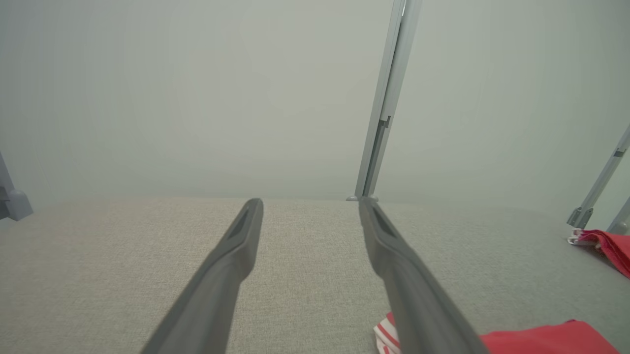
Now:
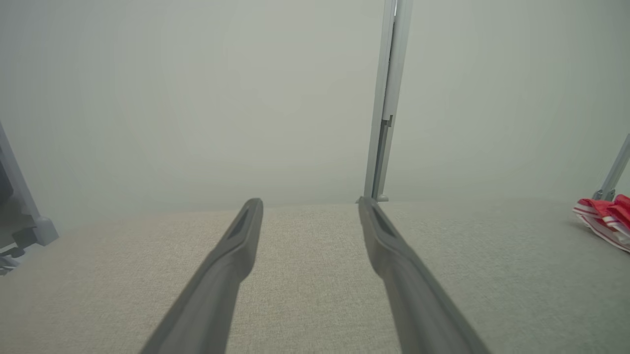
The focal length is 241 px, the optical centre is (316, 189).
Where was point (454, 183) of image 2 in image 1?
[443, 189]
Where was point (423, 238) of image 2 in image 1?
[414, 241]
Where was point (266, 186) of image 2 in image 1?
[257, 176]
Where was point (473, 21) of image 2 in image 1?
[478, 30]
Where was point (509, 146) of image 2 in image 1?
[499, 157]
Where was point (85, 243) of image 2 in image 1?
[61, 221]
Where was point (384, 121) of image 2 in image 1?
[381, 121]
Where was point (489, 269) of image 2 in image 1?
[478, 276]
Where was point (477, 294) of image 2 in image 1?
[466, 301]
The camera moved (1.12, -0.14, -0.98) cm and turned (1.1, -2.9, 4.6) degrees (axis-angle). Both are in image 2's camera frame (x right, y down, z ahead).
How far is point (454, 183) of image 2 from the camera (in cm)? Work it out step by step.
Same point in image 1: (443, 189)
Lens distortion: small
Corrected for the turn = (443, 189) rotated by (-1.1, 2.9, -4.6) degrees = (459, 183)
Shift in x = 459 - 454 = 5 px, too small to triangulate
Estimated depth ~ 82.3 cm
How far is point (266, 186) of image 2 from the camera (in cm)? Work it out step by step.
Same point in image 1: (257, 176)
Lens distortion: small
Corrected for the turn = (257, 176) rotated by (-1.1, 2.9, -4.6) degrees = (269, 185)
Shift in x = 269 - 266 = 3 px, too small to triangulate
Estimated depth ~ 73.4 cm
